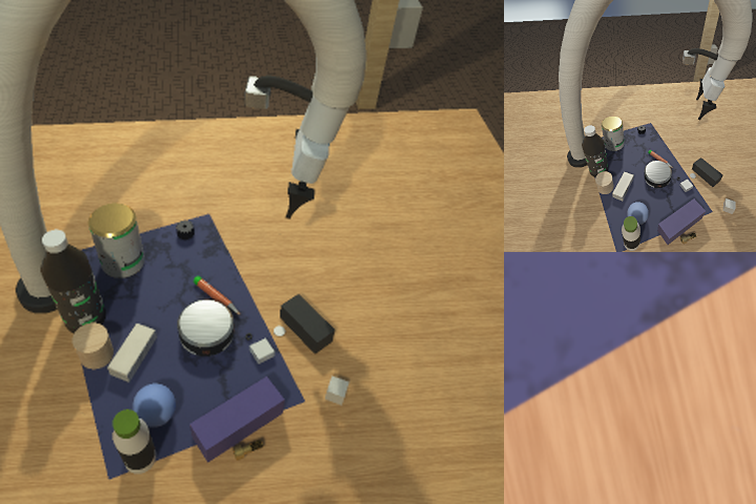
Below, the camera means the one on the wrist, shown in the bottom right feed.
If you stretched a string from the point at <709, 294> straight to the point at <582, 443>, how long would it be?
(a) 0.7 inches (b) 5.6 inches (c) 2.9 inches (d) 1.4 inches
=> c
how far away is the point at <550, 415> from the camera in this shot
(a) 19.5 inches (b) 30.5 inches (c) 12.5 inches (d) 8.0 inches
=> c
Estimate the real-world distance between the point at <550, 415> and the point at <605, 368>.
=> 1.1 inches.
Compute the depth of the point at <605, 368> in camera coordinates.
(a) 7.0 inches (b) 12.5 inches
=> b
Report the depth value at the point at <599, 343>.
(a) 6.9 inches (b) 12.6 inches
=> b
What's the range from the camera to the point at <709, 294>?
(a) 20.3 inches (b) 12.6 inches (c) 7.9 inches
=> b
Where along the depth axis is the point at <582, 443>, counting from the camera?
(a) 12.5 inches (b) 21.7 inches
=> a
